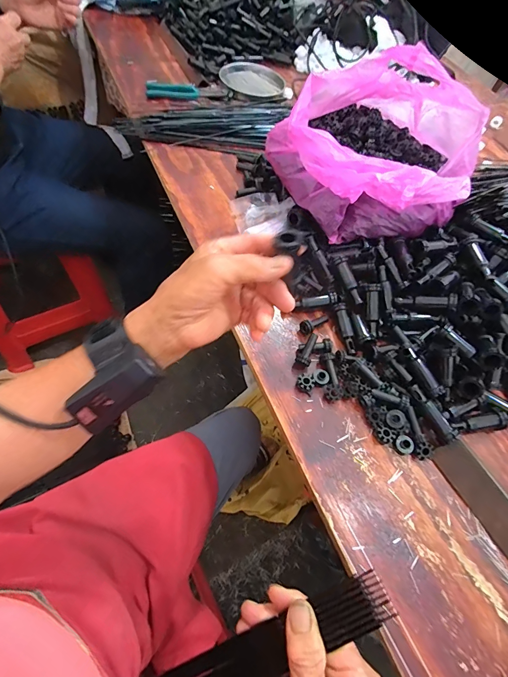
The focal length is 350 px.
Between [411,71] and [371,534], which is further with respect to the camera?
[411,71]

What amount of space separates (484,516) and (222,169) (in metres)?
0.584

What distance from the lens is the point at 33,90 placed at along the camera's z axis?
0.989 m

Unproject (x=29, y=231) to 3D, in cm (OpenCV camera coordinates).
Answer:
(-46.9, -22.4, 72.8)

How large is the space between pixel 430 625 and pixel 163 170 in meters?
0.650

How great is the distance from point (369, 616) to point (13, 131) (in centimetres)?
102.7

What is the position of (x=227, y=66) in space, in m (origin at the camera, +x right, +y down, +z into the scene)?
(-0.055, -0.575, 0.737)

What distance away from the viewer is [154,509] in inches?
17.71

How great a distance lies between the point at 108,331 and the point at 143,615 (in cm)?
33.8

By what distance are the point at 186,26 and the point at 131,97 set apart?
274 mm

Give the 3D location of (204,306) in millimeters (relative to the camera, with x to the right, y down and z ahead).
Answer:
(-40, -26, 278)

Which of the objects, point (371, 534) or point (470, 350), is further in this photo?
point (470, 350)

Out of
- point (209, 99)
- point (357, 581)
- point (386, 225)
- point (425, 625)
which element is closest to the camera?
point (357, 581)

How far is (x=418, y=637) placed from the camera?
0.295 meters

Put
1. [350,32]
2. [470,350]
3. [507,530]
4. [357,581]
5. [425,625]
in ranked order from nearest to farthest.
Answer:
[357,581] → [425,625] → [507,530] → [470,350] → [350,32]

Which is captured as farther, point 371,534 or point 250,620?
point 371,534

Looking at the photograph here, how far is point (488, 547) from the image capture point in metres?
0.335

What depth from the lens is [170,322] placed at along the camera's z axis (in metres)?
0.281

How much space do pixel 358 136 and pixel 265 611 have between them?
56.5cm

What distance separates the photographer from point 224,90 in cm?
68.9

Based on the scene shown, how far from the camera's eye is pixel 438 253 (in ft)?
1.485

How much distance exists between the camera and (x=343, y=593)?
24.3 cm

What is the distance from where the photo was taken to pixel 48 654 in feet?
0.711
